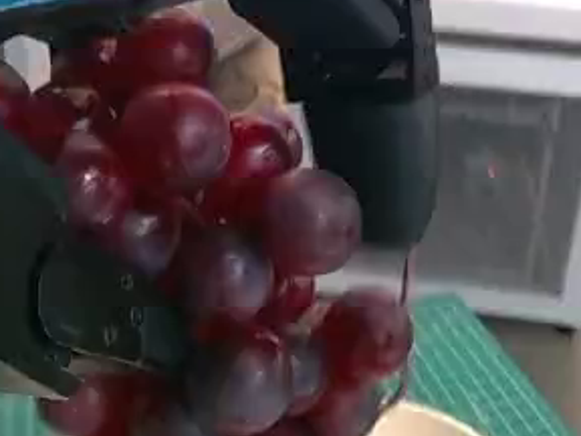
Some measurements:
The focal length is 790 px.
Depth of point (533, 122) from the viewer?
158.0 centimeters.
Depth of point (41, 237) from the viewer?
10.1 centimeters.
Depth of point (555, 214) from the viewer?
165.9 centimeters.
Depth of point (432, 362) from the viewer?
48.4 centimeters.
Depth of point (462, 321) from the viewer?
52.0 centimeters.
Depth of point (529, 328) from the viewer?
170.3 centimeters.
